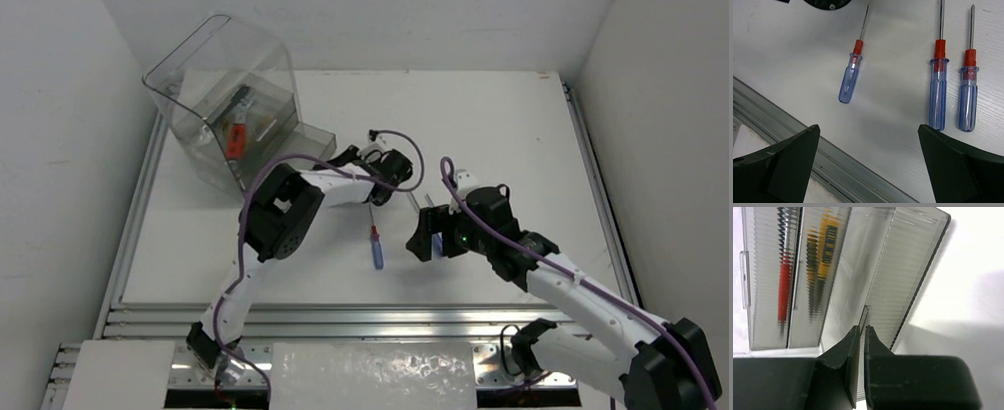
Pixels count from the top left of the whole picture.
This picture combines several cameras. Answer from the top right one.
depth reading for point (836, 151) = 29.0 cm
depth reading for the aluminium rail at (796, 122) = 32.5 cm
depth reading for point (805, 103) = 31.4 cm
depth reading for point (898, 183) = 24.9 cm
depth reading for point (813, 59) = 30.7 cm
